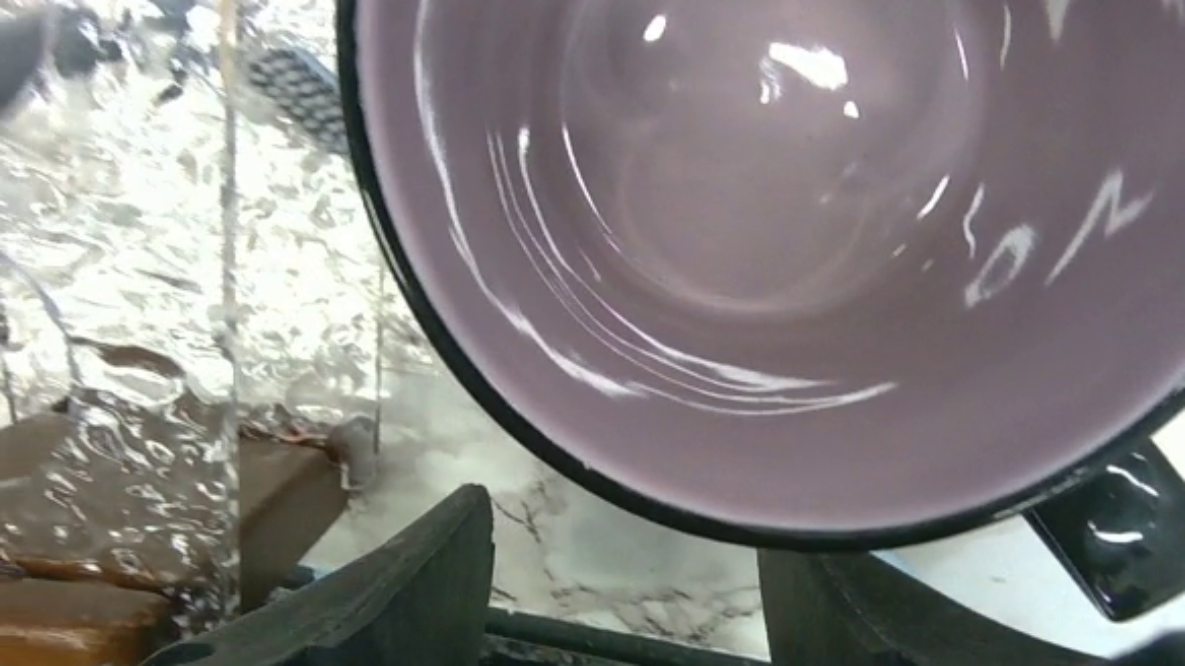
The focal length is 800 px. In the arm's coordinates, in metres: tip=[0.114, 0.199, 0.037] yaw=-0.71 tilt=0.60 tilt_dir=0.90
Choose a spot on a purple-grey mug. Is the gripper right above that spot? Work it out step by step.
Purple-grey mug: pixel (832, 228)
Where the gripper would land: (633, 458)
Error right in the image ≈ 0.039 m
Error up in the image ≈ 0.050 m
Image right, in the arm's axes = (cos(yaw), sin(yaw)) = (cos(-0.71), sin(-0.71)) = (0.758, -0.652)
Image up, in the arm's axes = (-sin(yaw), cos(yaw)) = (0.652, 0.758)
Move = error right * image right + error up * image up = 0.039 * (0.758, -0.652) + 0.050 * (0.652, 0.758) = (0.062, 0.012) m
New position = tip + move = (0.114, 0.199) + (0.062, 0.012) = (0.176, 0.211) m
Distance to move = sqrt(0.062^2 + 0.012^2) = 0.063 m
Lined up (within 0.02 m)? 0.063 >= 0.02, so no
